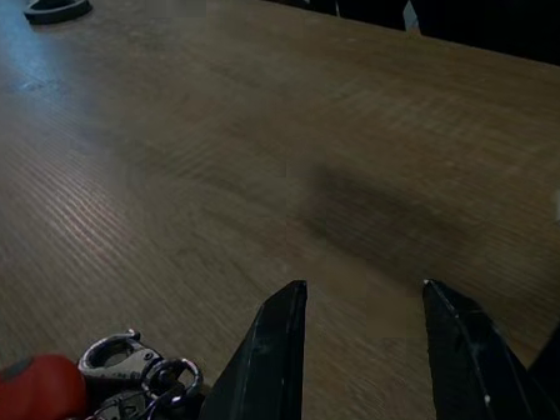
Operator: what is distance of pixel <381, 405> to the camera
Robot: 17.0 centimetres
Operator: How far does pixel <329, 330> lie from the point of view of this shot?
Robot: 19.9 centimetres
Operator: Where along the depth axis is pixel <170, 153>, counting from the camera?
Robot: 32.4 centimetres
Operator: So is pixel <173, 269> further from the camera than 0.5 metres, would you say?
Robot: no
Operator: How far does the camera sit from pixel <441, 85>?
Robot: 34.7 centimetres
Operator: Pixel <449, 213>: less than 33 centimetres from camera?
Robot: yes
